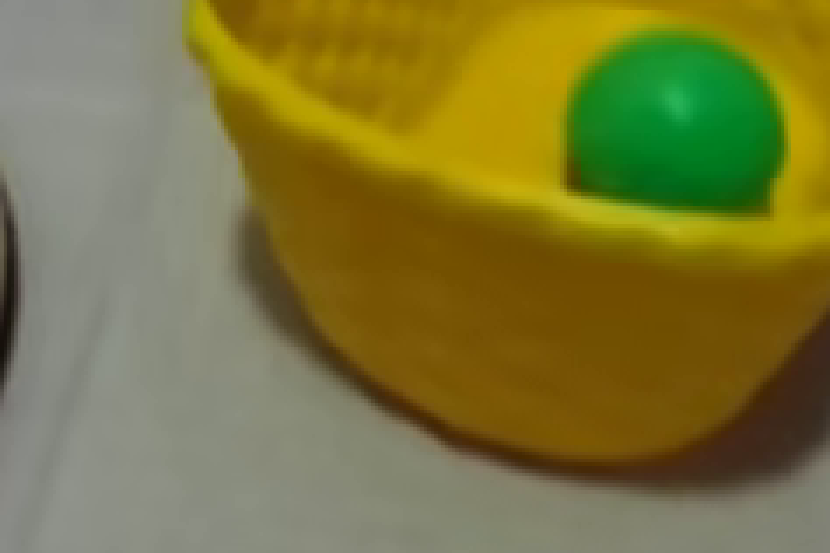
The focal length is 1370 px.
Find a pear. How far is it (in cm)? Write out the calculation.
Position in the image: (674, 124)
Opposite edges: (569, 122), (782, 122)
Span in the image = 782 - 569 = 213 px
True span ~ 6.0 cm
Depth = focal length * true span / span in the image = 1370 * 6.0 / 213 = 38.6 cm
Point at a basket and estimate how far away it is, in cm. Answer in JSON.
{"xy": [492, 306], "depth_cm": 31.0}
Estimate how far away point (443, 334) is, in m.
0.328
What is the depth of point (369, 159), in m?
0.286
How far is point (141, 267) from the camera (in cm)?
40.0
